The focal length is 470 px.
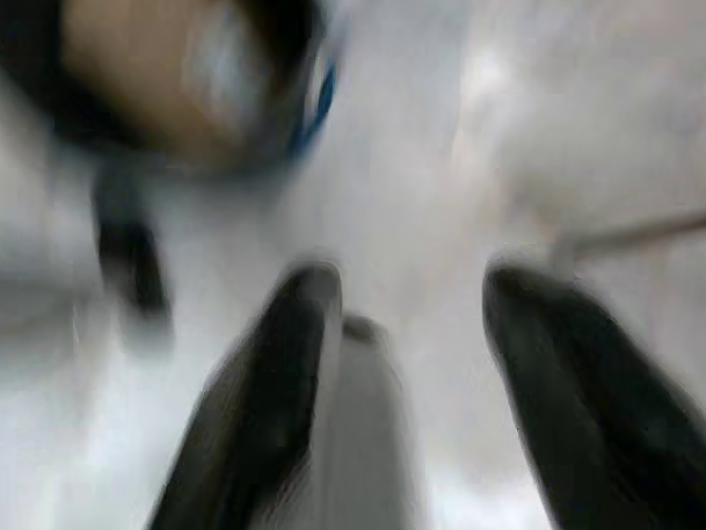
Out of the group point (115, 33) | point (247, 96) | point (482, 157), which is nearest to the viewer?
point (115, 33)

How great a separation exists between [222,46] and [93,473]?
1.864 feet

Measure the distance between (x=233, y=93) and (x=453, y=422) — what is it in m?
0.487

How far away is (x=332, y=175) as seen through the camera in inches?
24.69

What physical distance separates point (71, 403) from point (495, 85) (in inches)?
28.05

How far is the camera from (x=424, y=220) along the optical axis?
2.073ft

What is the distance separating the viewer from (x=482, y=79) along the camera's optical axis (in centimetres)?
63.3

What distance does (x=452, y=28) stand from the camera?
0.629 metres

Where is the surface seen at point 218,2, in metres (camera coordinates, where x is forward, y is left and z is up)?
(0.488, 0.142, 0.276)

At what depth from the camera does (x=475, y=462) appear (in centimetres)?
62.1

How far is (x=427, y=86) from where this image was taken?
0.629 meters

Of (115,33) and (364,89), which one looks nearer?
(115,33)

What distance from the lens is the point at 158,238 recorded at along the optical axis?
2.083ft

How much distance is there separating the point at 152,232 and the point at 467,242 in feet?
1.392

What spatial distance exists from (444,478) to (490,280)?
0.595 metres

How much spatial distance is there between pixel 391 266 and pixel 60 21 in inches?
17.83

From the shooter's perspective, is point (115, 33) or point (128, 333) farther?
point (128, 333)

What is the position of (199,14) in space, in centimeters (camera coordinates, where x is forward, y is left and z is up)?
(48.1, 15.9, 26.0)

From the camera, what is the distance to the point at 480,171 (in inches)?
24.97

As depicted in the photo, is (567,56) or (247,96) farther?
(567,56)

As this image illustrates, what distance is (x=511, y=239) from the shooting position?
636mm

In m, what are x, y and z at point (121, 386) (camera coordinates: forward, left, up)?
(0.628, 0.308, -0.161)

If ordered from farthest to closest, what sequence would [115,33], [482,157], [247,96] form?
[482,157], [247,96], [115,33]
